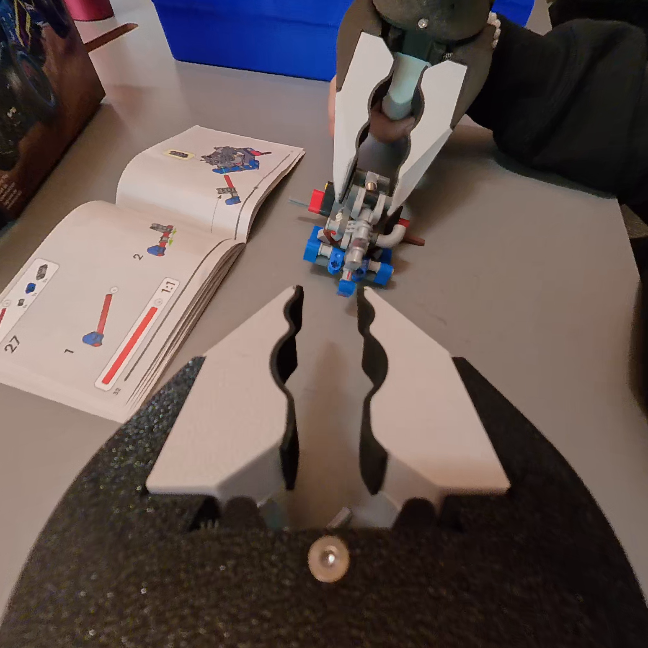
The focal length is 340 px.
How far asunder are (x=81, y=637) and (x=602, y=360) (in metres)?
0.255

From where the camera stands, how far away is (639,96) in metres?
0.259

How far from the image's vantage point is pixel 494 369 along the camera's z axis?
0.195m

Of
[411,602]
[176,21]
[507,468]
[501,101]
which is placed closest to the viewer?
[411,602]

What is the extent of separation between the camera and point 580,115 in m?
0.273

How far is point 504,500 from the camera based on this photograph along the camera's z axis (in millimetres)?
61

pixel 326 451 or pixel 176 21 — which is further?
pixel 176 21

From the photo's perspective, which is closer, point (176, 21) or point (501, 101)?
point (501, 101)

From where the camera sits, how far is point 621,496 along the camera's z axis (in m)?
0.158

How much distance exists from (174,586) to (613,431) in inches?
8.62

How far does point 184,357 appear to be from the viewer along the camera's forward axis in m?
0.190

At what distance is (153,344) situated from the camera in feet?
0.611

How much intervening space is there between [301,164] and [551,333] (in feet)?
0.780

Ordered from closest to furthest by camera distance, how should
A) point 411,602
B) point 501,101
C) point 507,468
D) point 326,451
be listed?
point 411,602 → point 507,468 → point 326,451 → point 501,101

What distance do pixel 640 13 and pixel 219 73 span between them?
86.5 centimetres

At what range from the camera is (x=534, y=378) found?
19.2 cm

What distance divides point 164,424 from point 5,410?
0.507 ft

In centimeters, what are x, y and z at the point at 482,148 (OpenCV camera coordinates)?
(15.7, -17.4, 33.2)

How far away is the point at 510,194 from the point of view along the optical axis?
11.47 inches

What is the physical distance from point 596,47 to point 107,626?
0.402m

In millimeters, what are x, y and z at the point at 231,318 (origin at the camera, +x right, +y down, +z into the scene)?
(-56, -3, 207)

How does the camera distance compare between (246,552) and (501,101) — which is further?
(501,101)

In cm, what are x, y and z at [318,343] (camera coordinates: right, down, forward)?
(-0.3, 1.2, 19.9)
